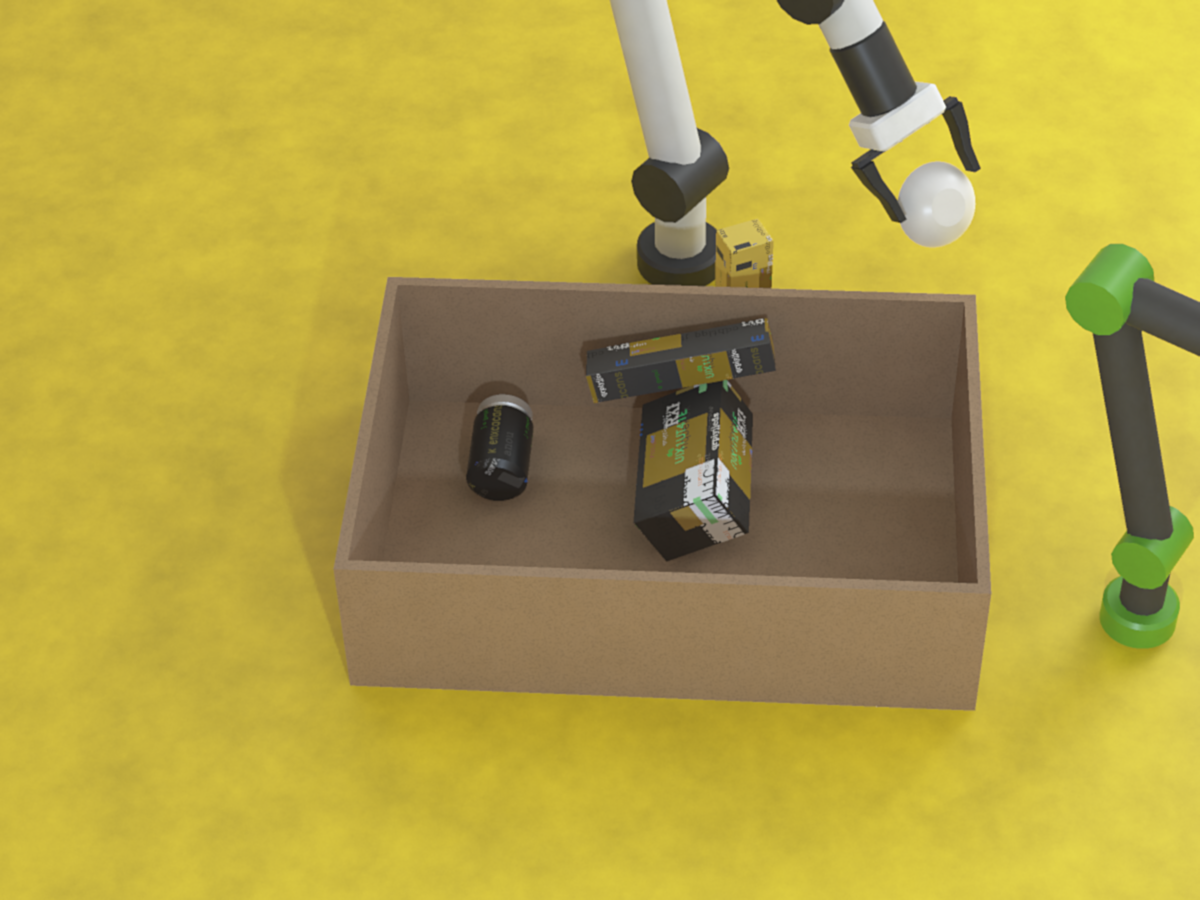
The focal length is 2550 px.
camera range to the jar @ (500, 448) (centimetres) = 259
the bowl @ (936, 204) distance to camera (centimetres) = 254
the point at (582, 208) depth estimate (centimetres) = 295
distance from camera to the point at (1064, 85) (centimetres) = 309
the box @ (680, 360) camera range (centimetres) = 258
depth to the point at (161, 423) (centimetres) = 272
